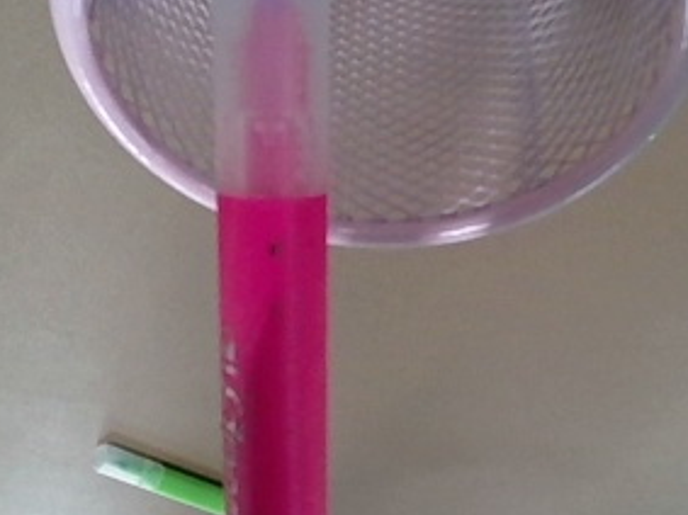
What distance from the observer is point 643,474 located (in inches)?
19.10

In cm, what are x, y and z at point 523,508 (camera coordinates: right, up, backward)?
(10.4, -14.5, -53.1)

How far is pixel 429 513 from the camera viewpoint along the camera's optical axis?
21.26 inches

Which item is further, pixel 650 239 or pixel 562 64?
pixel 650 239

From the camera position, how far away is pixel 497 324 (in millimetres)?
369

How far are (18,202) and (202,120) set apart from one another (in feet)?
0.605

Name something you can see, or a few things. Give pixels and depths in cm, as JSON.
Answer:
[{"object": "holder", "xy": [536, 57], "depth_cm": 16.3}, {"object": "magenta pink pen", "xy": [271, 419], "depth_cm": 12.4}]

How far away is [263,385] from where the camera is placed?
122 mm

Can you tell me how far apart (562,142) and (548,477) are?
0.366 metres

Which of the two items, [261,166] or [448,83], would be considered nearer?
[261,166]

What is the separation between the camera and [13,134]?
293 mm

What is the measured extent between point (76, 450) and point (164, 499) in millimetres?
73

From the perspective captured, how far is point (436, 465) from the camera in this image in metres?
0.483

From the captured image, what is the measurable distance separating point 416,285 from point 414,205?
18.5 centimetres

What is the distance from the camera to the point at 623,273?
1.111 ft

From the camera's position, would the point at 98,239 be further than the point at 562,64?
Yes

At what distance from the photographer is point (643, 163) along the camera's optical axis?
0.292m

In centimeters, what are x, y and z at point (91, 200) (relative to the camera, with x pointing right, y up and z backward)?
(-8.4, 1.8, -31.6)
